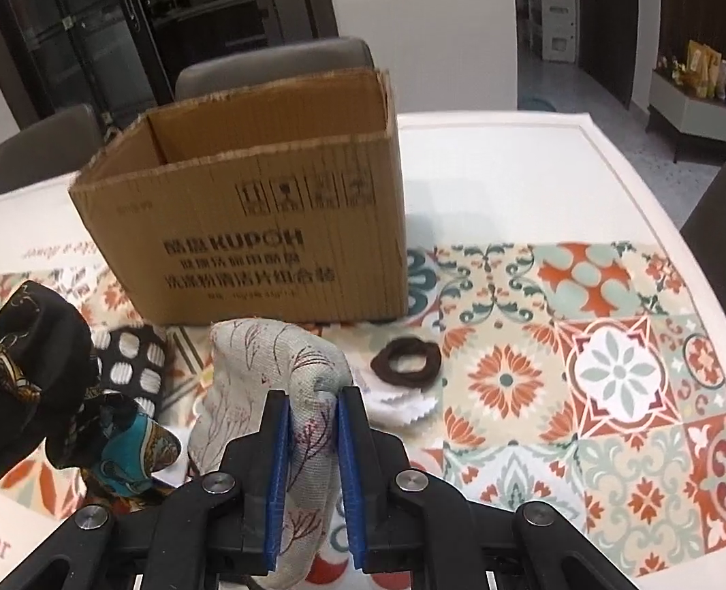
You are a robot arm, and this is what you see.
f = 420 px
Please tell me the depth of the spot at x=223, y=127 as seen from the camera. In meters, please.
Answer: 0.350 m or so.
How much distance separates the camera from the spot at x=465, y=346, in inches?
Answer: Around 11.9 in.
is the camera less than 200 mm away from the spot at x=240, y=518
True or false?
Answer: True.
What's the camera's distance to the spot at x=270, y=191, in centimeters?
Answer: The camera is 23.7 cm from the spot at x=270, y=191.
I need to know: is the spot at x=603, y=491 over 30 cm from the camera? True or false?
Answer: False.
